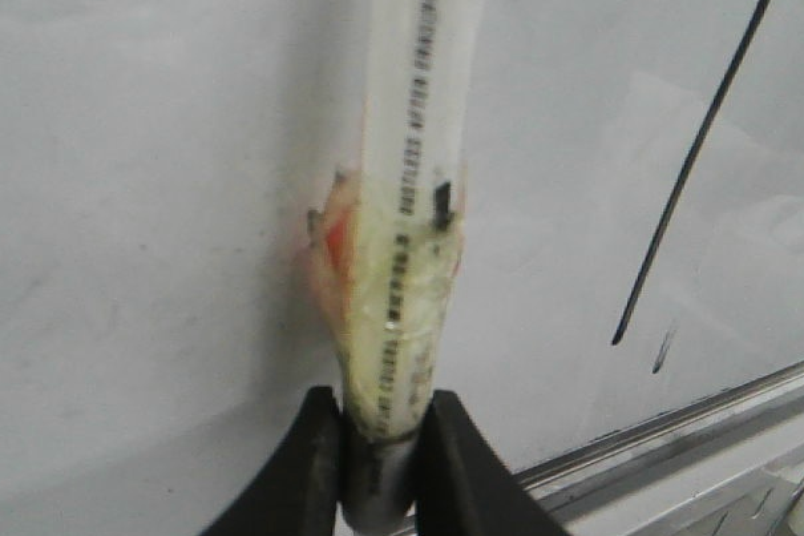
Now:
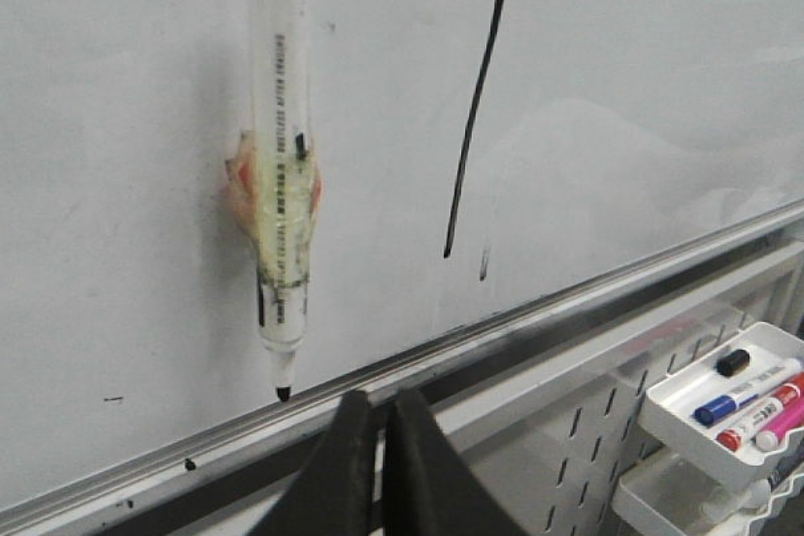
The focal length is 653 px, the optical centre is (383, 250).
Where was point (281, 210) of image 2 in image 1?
[394, 315]
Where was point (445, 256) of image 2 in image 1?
[614, 341]
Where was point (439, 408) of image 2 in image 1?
[562, 526]
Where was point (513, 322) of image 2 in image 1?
[682, 425]
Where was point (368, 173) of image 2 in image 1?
[530, 227]
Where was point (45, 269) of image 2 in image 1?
out of view
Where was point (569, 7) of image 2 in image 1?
out of view
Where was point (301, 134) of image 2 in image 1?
[446, 185]
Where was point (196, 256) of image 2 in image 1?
[248, 351]
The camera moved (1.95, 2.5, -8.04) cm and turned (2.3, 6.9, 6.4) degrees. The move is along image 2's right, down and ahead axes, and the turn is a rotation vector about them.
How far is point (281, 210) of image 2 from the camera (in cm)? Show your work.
In image 1: (394, 315)
Lens distortion: small
Without the rotation = (394, 315) rotated by (-2.3, -6.9, -6.4) degrees = (324, 345)
Disparity in y = 345 - 210 = 135 px
Pixels from centre = 345 - 250 = 95 px
Depth = (focal length × move down - pixels from centre × move ahead) / disparity = (653 × 2.5 - 95 × (-8.04)) / 135 = (1632.5 - (-763.8)) / 135 = 2396.3 / 135 = 17.8 cm
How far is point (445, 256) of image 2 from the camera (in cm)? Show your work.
In image 1: (614, 341)
Lens distortion: small
Without the rotation = (614, 341) rotated by (-2.3, -6.9, -6.4) degrees = (540, 343)
Disparity in x = 540 - 445 = 95 px
Pixels from centre = 540 - 383 = 157 px
Depth = (focal length × move right - pixels from centre × move ahead) / disparity = (653 × 1.95 - 157 × (-8.04)) / 95 = (1273.35 - (-1262.28)) / 95 = 2535.63 / 95 = 26.7 cm
